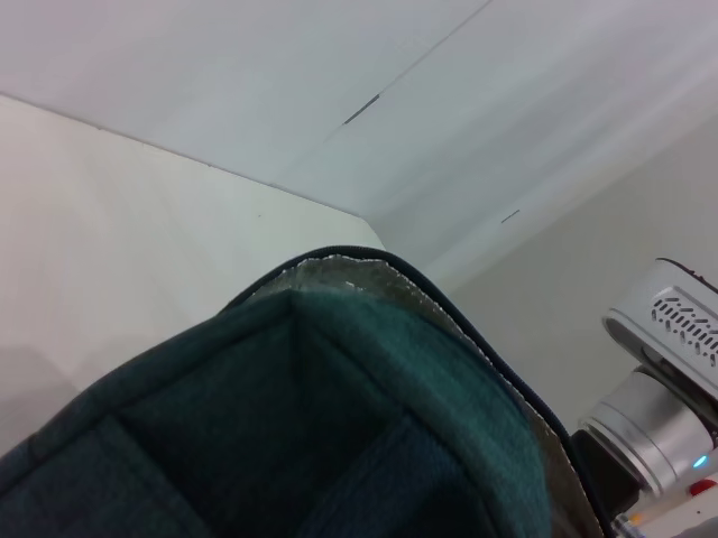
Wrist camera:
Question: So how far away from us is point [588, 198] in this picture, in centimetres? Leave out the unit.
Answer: 161.9

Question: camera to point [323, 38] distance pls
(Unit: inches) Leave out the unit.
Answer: 21.1

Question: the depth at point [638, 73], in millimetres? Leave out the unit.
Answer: 997

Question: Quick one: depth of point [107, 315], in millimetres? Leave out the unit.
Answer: 387

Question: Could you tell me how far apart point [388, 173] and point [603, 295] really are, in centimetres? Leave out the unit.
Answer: 97.4

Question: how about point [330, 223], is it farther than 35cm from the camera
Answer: yes

